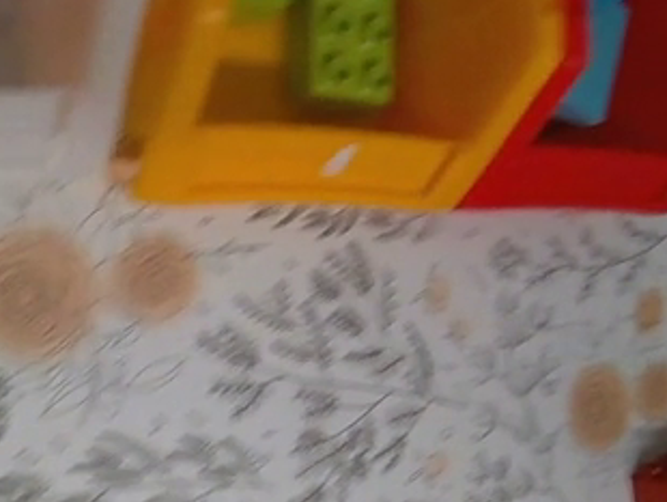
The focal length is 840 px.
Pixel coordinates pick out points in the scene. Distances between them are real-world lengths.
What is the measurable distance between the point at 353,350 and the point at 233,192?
3.56 inches

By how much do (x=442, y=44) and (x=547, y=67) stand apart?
0.138 ft

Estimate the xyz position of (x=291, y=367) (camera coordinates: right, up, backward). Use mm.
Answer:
(-15, -42, -300)

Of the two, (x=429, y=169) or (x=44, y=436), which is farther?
(x=429, y=169)

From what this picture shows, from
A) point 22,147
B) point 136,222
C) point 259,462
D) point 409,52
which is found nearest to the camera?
point 22,147

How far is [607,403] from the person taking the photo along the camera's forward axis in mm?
393

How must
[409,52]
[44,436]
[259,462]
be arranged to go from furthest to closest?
1. [409,52]
2. [259,462]
3. [44,436]

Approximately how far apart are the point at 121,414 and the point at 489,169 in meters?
0.15

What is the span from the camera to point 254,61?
295 mm

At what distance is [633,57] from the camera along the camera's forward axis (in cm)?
38.0

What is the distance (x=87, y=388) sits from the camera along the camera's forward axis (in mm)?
256

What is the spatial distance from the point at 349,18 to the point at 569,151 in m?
0.09

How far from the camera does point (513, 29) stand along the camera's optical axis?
27.2cm

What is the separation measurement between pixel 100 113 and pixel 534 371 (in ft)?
0.75

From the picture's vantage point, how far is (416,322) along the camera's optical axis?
0.33m

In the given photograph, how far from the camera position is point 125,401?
263 millimetres

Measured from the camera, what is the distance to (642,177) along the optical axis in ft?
1.15

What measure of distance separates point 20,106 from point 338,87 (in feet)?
0.38

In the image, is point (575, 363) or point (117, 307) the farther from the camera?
point (575, 363)

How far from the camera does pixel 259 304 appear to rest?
0.29 m

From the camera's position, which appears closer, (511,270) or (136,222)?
(136,222)

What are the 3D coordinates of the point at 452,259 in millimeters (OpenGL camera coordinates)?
(46, -4, -345)

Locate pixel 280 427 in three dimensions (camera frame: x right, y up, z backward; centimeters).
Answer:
(-1.9, -6.3, -29.5)
